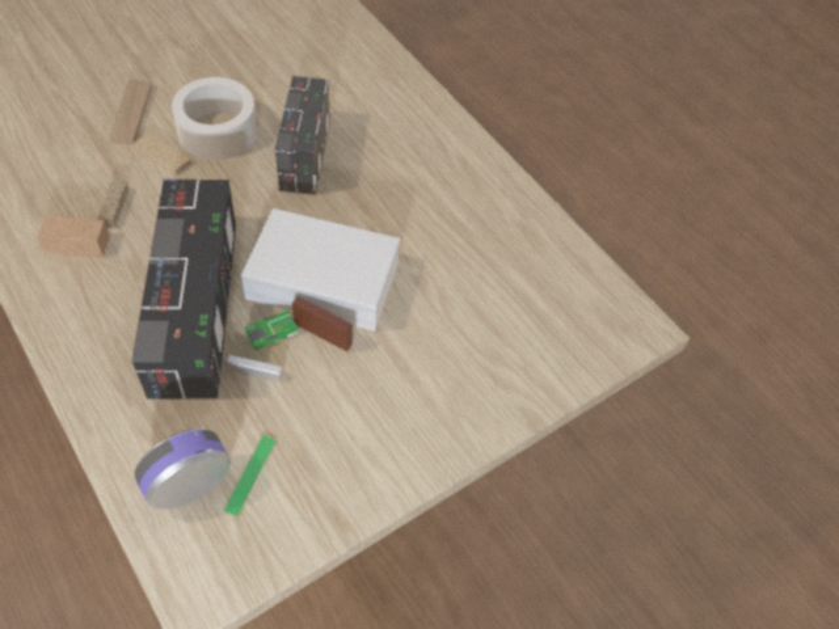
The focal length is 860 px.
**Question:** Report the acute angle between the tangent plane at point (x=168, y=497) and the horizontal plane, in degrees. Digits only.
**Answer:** 90

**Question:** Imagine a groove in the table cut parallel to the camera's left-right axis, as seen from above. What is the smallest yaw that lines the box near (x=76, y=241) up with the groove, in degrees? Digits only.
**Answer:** 3

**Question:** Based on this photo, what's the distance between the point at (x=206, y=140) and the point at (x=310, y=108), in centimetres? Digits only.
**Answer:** 14

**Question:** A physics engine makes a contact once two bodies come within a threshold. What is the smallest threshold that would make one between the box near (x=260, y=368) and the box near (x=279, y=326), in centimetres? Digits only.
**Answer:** 2

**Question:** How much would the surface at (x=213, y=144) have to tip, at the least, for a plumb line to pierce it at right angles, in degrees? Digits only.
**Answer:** 90

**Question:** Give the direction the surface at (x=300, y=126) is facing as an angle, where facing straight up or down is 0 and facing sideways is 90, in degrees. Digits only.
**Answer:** 0

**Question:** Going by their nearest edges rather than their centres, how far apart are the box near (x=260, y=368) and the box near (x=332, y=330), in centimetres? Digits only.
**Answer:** 6

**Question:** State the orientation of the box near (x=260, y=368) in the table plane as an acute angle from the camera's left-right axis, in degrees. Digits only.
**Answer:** 12

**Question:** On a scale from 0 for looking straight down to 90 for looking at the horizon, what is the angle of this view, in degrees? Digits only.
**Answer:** 35

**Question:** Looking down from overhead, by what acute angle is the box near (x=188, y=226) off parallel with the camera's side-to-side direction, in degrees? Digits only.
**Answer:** 88

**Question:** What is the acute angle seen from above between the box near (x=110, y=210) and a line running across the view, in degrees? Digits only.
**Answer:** 86

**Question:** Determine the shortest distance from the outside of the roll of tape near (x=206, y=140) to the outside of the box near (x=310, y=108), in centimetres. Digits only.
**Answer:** 5

